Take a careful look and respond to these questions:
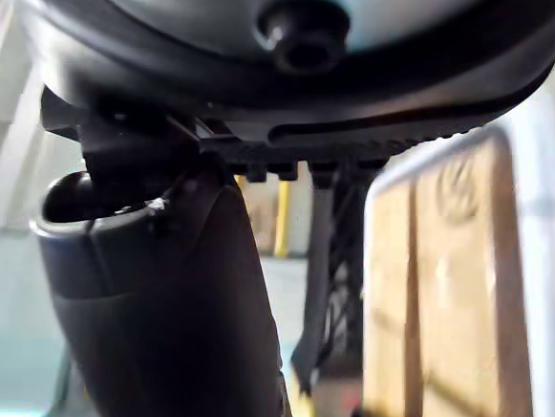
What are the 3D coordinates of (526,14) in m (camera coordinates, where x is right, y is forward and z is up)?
(0.040, 0.046, 0.031)

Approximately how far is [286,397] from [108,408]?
6.0 centimetres

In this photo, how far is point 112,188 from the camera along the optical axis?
0.193ft

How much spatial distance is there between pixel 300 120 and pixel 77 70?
0.042 metres

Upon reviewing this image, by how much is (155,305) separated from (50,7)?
5.2 centimetres

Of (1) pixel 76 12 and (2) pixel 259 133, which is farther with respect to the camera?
(2) pixel 259 133

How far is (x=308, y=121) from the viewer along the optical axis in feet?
0.192

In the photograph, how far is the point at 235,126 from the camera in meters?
0.061

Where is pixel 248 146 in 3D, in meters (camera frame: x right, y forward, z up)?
(-0.007, 0.073, 0.016)

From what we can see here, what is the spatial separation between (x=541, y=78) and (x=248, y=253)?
0.238 ft

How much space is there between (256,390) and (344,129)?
0.065 meters

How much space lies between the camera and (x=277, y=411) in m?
0.082

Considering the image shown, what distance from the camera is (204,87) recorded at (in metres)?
0.051

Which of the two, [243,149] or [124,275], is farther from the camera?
[243,149]

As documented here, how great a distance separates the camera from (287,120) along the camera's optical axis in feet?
0.189

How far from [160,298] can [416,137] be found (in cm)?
6.5

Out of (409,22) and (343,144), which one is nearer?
(409,22)

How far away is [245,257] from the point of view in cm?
6.7

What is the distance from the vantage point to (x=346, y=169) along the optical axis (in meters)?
0.088

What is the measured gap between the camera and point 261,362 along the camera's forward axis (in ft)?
0.235

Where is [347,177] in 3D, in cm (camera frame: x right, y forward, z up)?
(2.1, 8.9, 1.0)
